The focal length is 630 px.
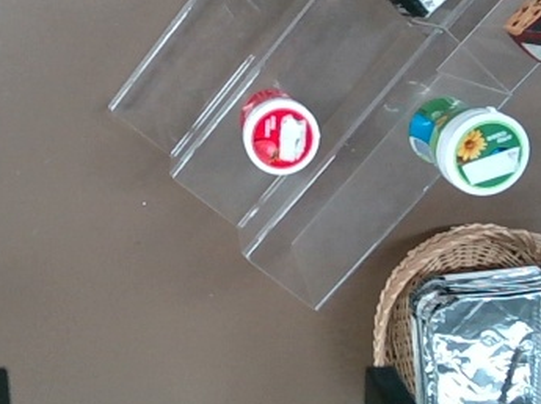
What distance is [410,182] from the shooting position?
22.35 inches

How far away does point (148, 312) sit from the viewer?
0.655 metres

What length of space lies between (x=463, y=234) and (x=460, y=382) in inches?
5.82

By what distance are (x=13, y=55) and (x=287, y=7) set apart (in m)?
0.261

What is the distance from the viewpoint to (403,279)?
0.625m

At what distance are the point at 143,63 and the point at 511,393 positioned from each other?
1.583 feet

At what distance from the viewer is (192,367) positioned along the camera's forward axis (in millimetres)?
680

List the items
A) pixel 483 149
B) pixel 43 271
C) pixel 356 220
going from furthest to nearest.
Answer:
pixel 43 271, pixel 356 220, pixel 483 149

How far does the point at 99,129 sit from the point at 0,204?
127mm

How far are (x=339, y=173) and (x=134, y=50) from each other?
23.3cm

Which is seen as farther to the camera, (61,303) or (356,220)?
(61,303)

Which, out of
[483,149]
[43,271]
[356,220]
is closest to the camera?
[483,149]

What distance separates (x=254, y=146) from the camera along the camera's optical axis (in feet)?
1.320

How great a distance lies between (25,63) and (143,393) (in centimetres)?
37.1

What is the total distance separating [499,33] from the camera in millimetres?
573

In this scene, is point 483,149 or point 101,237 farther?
point 101,237

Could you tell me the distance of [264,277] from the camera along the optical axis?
2.156 feet

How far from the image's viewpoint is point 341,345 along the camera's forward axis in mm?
692

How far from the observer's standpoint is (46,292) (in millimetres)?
639

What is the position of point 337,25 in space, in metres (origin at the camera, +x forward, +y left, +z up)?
(0.581, -0.064, 0.167)

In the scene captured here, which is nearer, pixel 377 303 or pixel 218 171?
pixel 218 171

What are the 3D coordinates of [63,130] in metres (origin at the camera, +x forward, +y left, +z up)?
(0.587, 0.200, 0.069)

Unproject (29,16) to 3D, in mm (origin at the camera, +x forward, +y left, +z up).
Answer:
(551, 222, 171)
